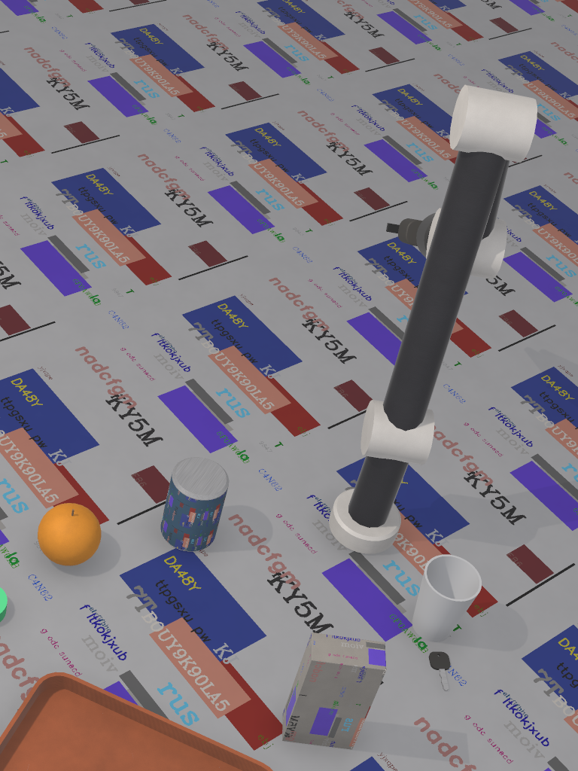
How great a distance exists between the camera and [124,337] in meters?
2.103

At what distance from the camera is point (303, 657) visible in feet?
5.212

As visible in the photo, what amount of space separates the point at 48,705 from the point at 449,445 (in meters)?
0.753

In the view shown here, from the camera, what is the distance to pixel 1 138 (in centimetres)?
241.0

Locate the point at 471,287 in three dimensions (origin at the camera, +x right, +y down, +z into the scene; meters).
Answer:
(0.312, -0.167, 2.377)

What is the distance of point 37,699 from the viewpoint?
5.293 ft

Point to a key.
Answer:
(440, 665)

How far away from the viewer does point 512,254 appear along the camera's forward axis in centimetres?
247.6

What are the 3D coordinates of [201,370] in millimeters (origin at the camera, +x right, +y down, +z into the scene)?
(-131, -22, 2084)

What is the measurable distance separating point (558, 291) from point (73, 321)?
2.823ft

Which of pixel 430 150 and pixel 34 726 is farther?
pixel 430 150

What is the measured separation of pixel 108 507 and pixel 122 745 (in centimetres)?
36.5

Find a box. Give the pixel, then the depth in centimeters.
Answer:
(333, 690), 157.4 centimeters

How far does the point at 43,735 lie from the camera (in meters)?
1.580

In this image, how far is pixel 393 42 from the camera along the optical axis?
2957 millimetres

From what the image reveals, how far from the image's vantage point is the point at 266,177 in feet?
8.174

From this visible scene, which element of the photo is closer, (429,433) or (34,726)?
(34,726)

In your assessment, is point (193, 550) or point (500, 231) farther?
point (193, 550)

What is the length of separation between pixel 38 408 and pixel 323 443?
16.27 inches
